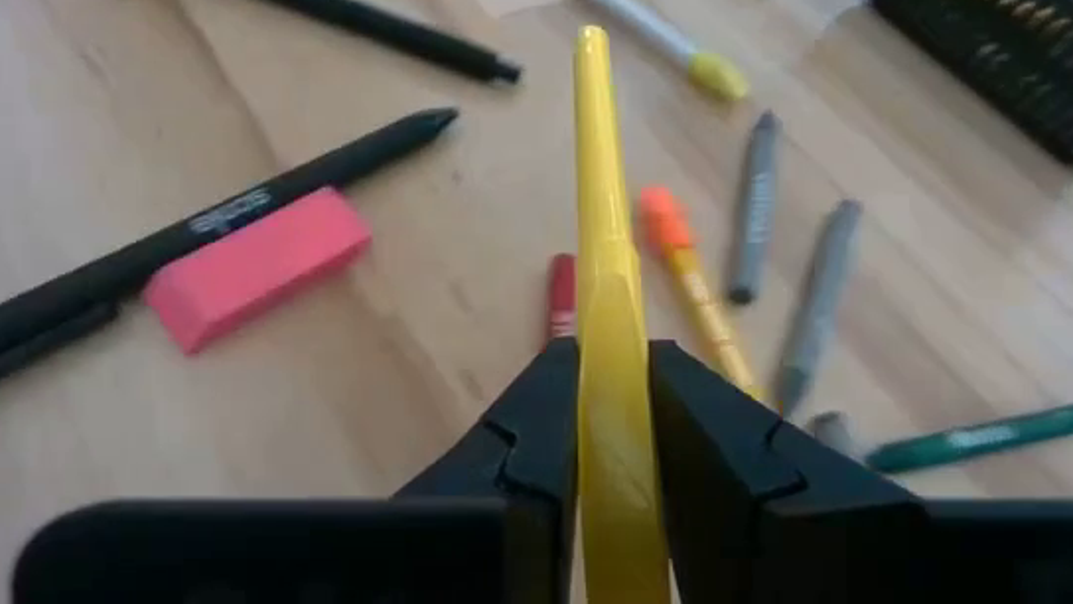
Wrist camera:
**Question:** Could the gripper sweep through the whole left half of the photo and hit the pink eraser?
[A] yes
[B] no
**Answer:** [A] yes

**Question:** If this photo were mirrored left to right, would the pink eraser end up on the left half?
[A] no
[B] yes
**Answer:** [A] no

